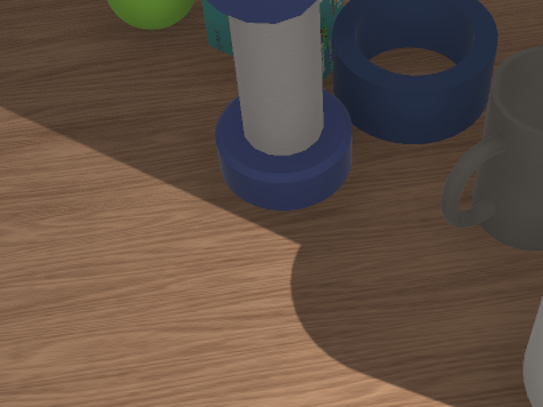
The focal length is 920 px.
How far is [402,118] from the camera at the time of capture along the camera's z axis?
57.7 cm

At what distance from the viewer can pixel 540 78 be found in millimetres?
517

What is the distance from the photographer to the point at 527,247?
1.766ft

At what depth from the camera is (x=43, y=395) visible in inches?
19.86

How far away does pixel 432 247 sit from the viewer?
546 millimetres

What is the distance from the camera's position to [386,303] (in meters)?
0.525

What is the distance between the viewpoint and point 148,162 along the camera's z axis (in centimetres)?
60.1

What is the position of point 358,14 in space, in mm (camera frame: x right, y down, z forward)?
(57, -124, 603)

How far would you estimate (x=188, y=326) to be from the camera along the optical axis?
525 millimetres

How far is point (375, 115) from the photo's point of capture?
0.584 meters
